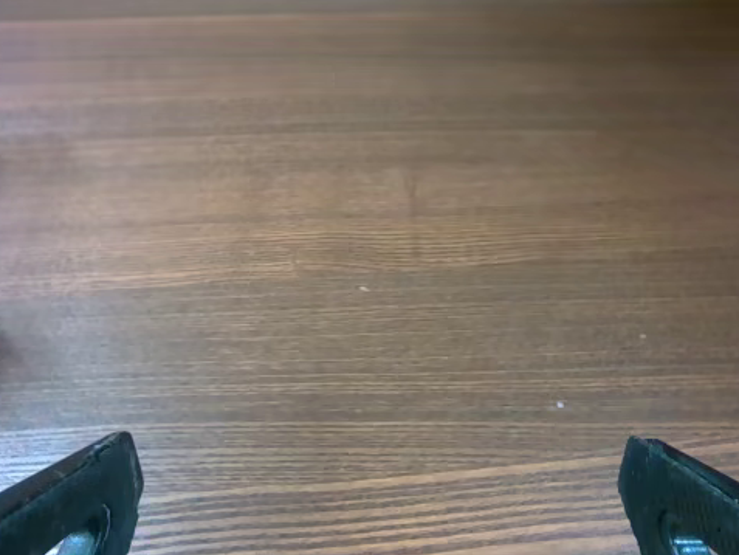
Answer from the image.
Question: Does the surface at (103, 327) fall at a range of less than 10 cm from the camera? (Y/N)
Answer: N

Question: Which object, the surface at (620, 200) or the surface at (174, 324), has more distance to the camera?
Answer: the surface at (620, 200)

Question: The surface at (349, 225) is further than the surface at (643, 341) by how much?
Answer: about 6.2 cm

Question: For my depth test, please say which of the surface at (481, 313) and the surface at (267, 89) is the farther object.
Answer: the surface at (267, 89)

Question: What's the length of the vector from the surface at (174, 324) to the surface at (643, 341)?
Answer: about 25.0 cm

